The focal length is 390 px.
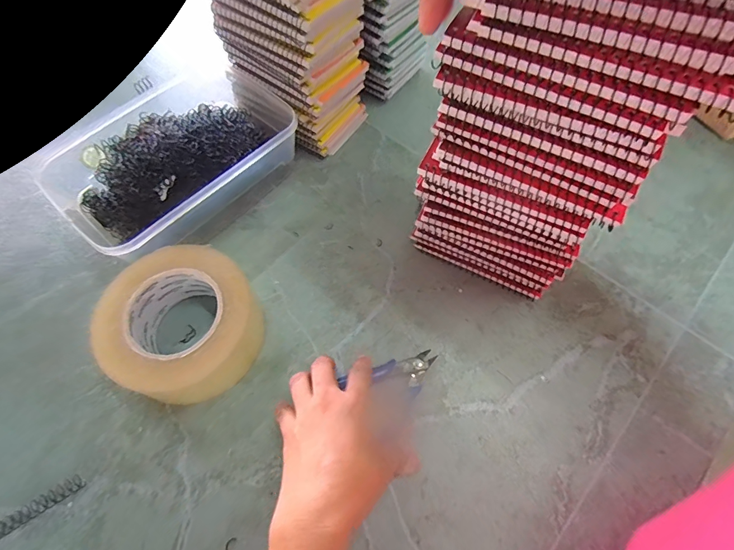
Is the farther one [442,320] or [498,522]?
[442,320]

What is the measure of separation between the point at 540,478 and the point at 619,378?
116 millimetres

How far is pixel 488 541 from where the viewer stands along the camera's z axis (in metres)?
0.296

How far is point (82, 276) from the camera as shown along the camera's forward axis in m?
0.412

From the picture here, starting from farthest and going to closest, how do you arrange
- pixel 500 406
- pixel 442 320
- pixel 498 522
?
pixel 442 320
pixel 500 406
pixel 498 522

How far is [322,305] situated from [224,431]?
13.7cm

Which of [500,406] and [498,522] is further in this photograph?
[500,406]

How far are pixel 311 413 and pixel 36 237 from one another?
38.5 cm

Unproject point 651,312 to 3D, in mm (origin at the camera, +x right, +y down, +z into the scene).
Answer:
(272, 36, 378)

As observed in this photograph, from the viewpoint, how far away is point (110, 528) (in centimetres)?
30.3

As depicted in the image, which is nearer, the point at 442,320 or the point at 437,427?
the point at 437,427

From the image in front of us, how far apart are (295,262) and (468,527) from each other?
277 mm

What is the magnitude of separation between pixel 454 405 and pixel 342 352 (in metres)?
0.108

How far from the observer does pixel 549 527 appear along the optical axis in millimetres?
299

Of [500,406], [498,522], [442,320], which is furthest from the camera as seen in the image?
[442,320]

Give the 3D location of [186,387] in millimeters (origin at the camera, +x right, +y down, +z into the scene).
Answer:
(-148, 92, 323)

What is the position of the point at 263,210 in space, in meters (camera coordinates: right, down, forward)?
(-0.116, -0.072, 0.441)

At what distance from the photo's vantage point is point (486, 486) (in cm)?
31.3

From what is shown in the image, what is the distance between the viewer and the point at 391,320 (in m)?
0.376

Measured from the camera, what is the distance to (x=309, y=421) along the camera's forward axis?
0.868 feet

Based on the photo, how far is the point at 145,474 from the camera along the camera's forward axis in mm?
319

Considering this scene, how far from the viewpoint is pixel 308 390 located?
0.970 ft

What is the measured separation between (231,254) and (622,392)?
0.394 meters
